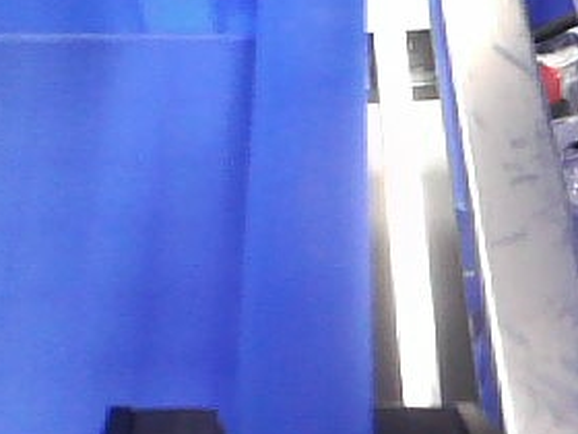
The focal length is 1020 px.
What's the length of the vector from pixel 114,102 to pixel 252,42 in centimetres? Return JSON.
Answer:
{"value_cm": 5.4}
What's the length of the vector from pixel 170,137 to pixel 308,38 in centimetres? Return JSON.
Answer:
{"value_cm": 18.1}
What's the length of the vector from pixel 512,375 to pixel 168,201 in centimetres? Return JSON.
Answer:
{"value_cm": 12.0}
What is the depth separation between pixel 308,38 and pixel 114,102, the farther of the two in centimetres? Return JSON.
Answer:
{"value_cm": 17.9}
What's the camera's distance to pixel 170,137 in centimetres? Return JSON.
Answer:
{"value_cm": 31.7}
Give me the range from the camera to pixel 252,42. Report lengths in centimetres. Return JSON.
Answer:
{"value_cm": 34.4}
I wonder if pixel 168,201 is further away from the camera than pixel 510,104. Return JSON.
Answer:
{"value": false}
